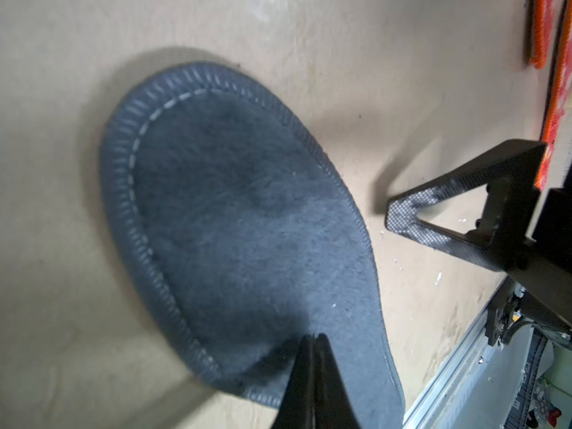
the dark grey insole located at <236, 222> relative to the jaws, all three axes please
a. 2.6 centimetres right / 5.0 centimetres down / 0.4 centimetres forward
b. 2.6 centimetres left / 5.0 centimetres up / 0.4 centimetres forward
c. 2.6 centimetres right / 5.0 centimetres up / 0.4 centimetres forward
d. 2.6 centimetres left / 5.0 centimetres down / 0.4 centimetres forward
b
